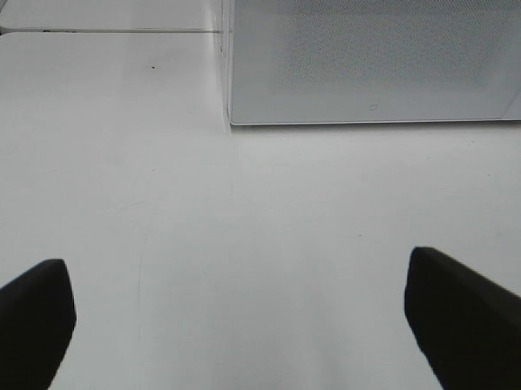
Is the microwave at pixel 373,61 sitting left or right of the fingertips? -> right
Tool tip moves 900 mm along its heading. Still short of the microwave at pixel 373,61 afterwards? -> No
